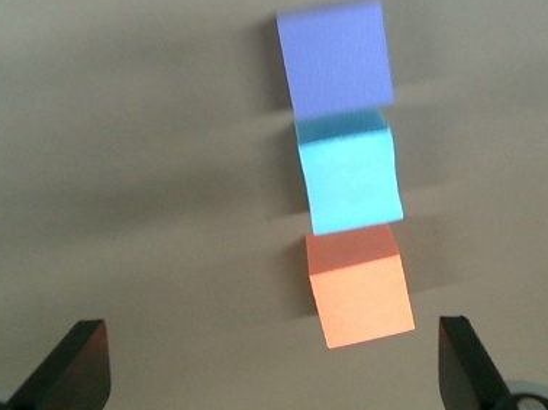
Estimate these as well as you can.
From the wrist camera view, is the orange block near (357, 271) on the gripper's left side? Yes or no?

no

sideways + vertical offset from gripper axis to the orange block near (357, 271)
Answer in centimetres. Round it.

4 centimetres to the right and 6 centimetres down

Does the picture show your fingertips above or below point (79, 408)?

above

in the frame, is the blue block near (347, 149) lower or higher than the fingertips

higher

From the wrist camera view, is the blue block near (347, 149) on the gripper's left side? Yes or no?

no

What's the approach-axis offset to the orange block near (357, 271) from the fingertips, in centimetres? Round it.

about 20 centimetres

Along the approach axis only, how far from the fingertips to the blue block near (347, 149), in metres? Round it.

about 0.19 metres

